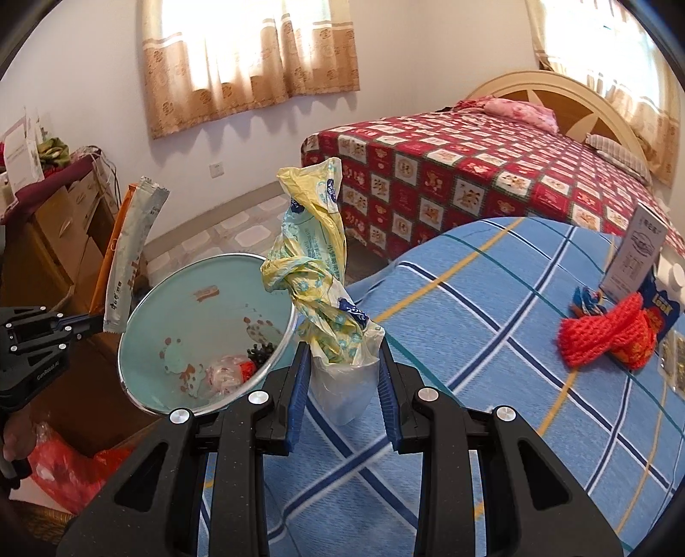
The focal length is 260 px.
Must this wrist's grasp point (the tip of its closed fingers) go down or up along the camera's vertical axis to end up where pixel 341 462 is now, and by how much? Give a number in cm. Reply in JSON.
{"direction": "down", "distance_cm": 7.1}

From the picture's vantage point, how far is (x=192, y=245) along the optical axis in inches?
57.80

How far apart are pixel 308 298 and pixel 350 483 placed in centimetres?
11.0

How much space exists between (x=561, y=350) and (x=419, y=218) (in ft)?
2.016

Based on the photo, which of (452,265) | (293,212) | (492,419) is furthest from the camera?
(452,265)

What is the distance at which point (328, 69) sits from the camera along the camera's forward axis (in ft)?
4.784

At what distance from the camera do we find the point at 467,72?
169.1 centimetres

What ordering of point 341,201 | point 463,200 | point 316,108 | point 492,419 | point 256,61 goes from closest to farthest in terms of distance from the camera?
point 492,419
point 463,200
point 341,201
point 256,61
point 316,108

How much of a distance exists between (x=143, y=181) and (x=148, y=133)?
1.436 meters

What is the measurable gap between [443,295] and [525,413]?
0.126 m

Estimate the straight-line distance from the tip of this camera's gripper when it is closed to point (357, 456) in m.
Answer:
0.068

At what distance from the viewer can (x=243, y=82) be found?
1.151 meters

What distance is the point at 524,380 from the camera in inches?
6.25

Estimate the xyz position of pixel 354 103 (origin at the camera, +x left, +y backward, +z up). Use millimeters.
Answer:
(-128, -1838, 1468)

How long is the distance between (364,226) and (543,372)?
33.50 inches

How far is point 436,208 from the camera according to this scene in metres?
0.662

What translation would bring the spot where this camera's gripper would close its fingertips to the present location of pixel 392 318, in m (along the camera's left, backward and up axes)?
(-0.042, -0.079, 0.006)

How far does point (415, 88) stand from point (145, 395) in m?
3.033

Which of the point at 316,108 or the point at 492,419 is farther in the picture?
the point at 316,108

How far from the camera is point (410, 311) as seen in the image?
0.697 feet

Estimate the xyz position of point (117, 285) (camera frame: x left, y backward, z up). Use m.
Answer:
(0.201, -0.177, -0.004)

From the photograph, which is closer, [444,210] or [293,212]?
[293,212]

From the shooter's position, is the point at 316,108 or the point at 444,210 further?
the point at 316,108

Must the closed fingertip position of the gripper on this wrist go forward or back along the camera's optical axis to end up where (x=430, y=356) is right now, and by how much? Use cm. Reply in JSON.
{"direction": "forward", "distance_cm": 5.1}

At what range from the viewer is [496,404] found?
150 millimetres

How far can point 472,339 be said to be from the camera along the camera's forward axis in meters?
0.189

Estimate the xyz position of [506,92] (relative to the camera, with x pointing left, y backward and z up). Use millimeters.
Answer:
(-1472, -1512, 1653)
